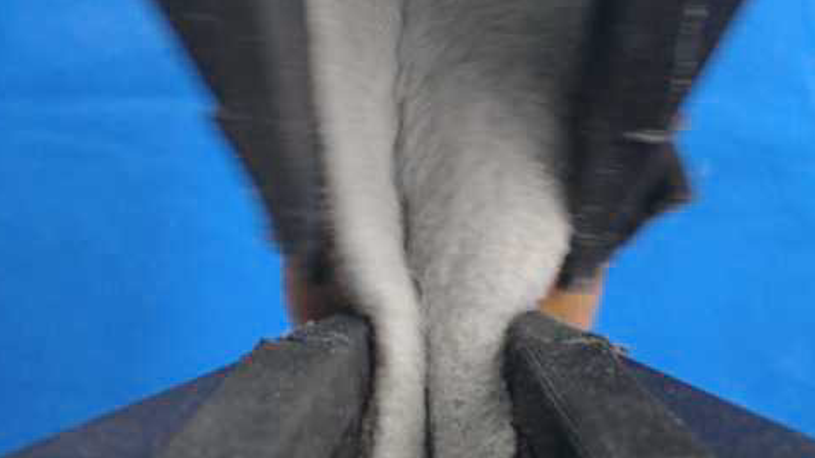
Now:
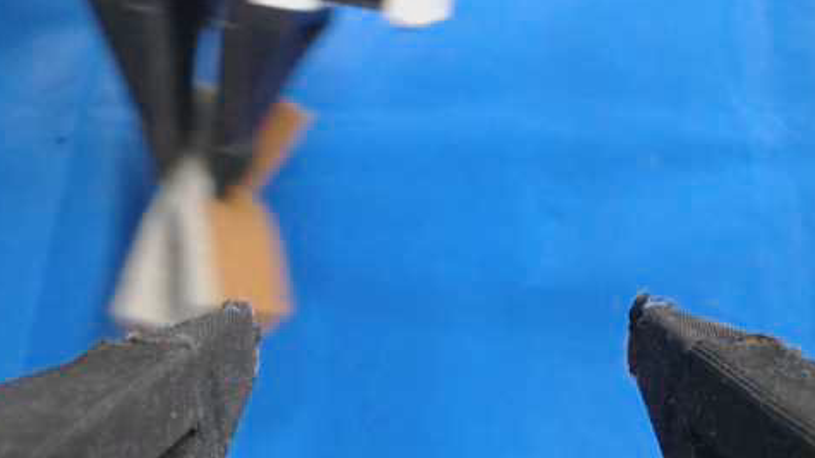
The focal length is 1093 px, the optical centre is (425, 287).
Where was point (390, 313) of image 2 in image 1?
hidden
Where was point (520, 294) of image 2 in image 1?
hidden
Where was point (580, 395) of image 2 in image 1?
out of view
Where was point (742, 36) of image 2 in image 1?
out of view
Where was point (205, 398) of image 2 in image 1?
on the gripper
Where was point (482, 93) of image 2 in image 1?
hidden
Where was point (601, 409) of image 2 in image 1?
out of view
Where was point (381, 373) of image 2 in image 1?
out of view
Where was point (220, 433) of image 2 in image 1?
on the gripper
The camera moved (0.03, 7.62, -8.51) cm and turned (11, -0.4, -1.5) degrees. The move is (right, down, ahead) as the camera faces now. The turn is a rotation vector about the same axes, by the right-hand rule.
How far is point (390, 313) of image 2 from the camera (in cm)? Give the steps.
In image 1: hidden, so can't triangulate
Estimated depth ≈ 38.5 cm
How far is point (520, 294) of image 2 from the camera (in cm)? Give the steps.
In image 1: hidden, so can't triangulate
Estimated depth ≈ 38.5 cm
